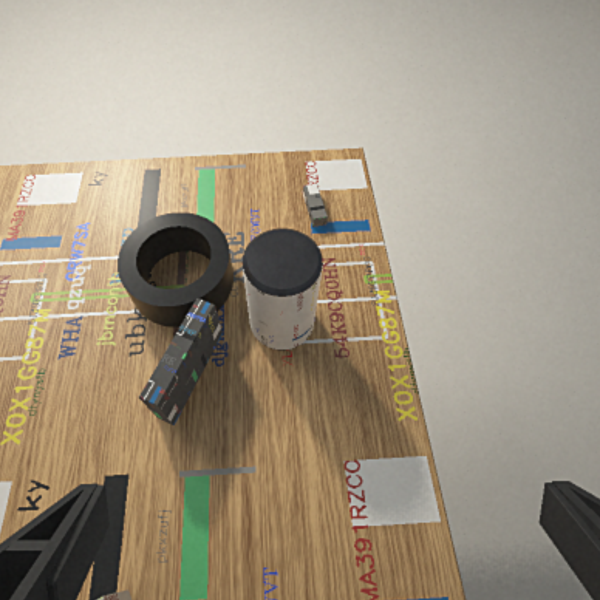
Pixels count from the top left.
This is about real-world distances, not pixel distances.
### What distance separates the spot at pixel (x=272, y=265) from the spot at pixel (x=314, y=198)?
8 inches

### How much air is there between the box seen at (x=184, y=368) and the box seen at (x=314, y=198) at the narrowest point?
7 inches

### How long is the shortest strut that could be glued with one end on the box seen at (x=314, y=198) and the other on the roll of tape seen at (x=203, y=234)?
4 inches

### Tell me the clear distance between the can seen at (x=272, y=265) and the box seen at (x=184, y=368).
1 inch

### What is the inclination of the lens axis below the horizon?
62°

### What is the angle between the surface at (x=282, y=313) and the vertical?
0°

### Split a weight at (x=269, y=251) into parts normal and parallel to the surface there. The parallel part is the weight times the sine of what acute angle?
0°

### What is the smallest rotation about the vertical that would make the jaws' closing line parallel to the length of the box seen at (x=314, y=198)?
80°

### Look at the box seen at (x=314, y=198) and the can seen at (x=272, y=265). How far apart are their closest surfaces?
4 inches

